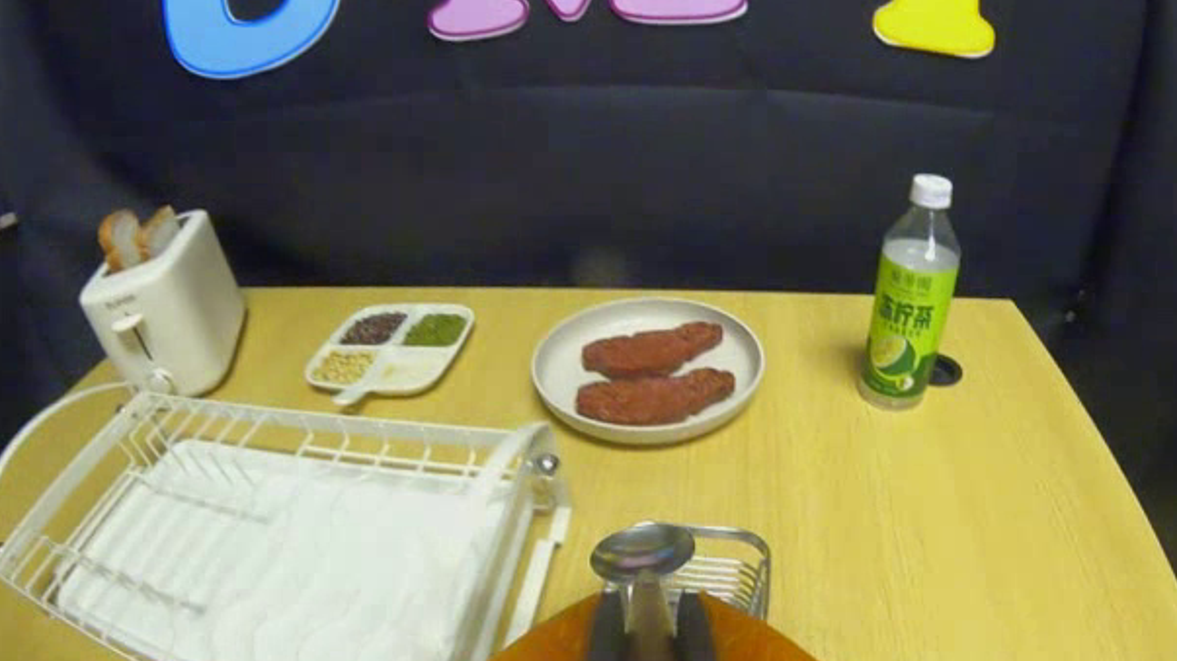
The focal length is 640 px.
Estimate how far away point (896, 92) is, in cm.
63.5
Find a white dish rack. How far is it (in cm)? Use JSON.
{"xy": [280, 541], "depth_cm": 37.8}
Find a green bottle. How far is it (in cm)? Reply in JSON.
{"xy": [912, 297], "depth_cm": 45.0}
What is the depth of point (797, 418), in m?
0.507
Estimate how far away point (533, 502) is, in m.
0.416
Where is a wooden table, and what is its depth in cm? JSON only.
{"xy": [994, 556], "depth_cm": 36.4}
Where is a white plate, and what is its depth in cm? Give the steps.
Position in the image: (561, 377)
Edges: (534, 381), (764, 362)
Size in pixels = sqrt((764 - 534)^2 + (381 - 362)^2) = 231 px
Physical size: about 20.1 cm
Distance = focal length * physical size / size in pixels = 640 * 20.1 / 231 = 55.7 cm
